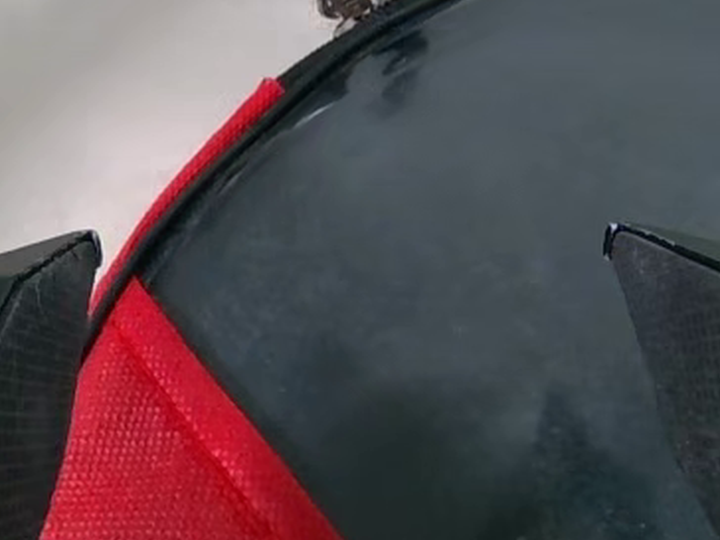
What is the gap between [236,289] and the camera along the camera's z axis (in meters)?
0.159

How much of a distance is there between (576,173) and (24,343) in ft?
0.414

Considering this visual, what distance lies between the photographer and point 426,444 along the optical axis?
0.143 metres

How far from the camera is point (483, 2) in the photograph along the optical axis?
0.185 meters

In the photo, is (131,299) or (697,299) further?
(131,299)

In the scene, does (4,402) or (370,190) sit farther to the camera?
(370,190)

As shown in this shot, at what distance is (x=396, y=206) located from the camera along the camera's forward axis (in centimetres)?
16.5

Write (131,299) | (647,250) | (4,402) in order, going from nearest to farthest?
1. (4,402)
2. (647,250)
3. (131,299)

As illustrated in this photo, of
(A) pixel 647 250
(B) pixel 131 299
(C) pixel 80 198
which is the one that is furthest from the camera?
(C) pixel 80 198

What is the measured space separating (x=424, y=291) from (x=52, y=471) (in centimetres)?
8.8

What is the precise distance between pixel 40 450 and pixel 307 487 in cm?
6.6

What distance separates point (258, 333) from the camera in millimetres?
153

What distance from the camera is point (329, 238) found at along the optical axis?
162mm

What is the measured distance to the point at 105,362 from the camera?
137mm

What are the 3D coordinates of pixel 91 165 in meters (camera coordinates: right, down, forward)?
(-0.072, -0.028, 0.201)

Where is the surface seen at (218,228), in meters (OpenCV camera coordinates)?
(-0.031, -0.009, 0.166)

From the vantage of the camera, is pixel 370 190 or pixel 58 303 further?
pixel 370 190

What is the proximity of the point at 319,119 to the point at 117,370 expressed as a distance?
0.237 ft

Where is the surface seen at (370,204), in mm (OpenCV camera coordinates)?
(2, -14, 165)

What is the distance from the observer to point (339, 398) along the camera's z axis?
0.145 metres

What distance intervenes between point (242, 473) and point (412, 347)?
0.041 m

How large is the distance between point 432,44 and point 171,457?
109 mm

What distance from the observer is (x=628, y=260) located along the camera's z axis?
10.9cm
